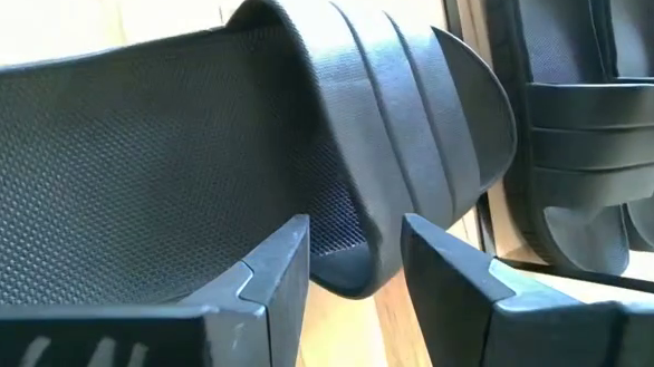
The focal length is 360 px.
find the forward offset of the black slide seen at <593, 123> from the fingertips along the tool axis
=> The approach depth from the fingertips to the black slide seen at <593, 123> is about 0.109m.
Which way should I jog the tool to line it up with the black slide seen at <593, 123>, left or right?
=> Relative to my fingers, the black slide seen at <593, 123> is on my right.
